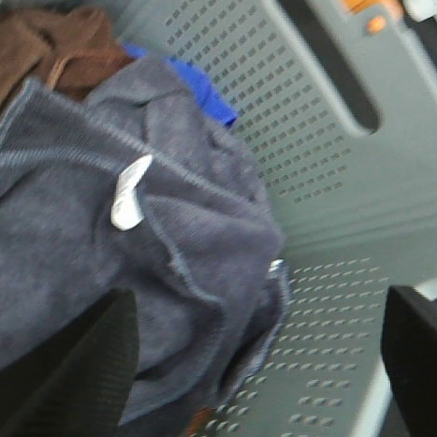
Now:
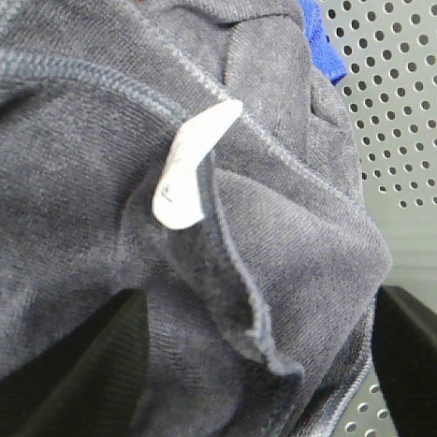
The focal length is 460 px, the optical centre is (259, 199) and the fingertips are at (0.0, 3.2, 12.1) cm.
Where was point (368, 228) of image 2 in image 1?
[262, 219]
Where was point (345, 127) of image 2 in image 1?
[241, 154]
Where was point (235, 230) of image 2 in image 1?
[170, 231]
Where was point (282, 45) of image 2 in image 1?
[180, 110]
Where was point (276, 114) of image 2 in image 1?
[186, 154]
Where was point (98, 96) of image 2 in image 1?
[68, 166]
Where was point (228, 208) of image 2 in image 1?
[163, 219]
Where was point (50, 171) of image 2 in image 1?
[47, 213]
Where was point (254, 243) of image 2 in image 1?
[184, 238]
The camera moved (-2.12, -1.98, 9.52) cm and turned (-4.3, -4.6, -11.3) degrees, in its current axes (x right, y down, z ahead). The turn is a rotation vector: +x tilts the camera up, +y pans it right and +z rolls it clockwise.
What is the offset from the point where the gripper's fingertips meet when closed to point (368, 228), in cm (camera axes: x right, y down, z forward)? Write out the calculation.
Match in image 1: (262, 219)
Lens distortion: small
Corrected for the turn = (262, 219) rotated by (4.3, 4.6, 11.3) degrees = (298, 189)
Shift in x = 298 - 368 = -70 px
Pixels from centre = 298 - 259 = 39 px
Depth = (focal length * move right - pixels from centre * move ahead) / shift = (460 * (-2.12) - 39 * 9.52) / (-70) = (-975.2 - 371.28) / (-70) = -1346.48 / (-70) = 19.2 cm
Right of the camera = (x - centre x) * depth / focal length = (368 - 259) * 19.2 / 460 = 4.5 cm
Down from the camera = (y - centre y) * depth / focal length = (228 - 199) * 19.2 / 460 = 1.2 cm
Offset = (right, down, depth) - fingertips = (4.5, 1.2, 19.2) - (0.0, 3.2, 12.1) = (4.5, -2.0, 7.1) cm
Between the fingers? no
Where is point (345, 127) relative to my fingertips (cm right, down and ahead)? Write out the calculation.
Match in image 1: (241, 154)
Lens distortion: small
Corrected for the turn = (241, 154) rotated by (4.3, 4.6, 11.3) degrees = (290, 120)
Shift in x = 290 - 345 = -55 px
Pixels from centre = 290 - 259 = 31 px
Depth = (focal length * move right - pixels from centre * move ahead) / shift = (460 * (-2.12) - 31 * 9.52) / (-55) = (-975.2 - 295.12) / (-55) = -1270.32 / (-55) = 23.1 cm
Right of the camera = (x - centre x) * depth / focal length = (345 - 259) * 23.1 / 460 = 4.3 cm
Down from the camera = (y - centre y) * depth / focal length = (127 - 199) * 23.1 / 460 = -3.6 cm
Offset = (right, down, depth) - fingertips = (4.3, -3.6, 23.1) - (0.0, 3.2, 12.1) = (4.3, -6.8, 11.0) cm
Between the fingers? no
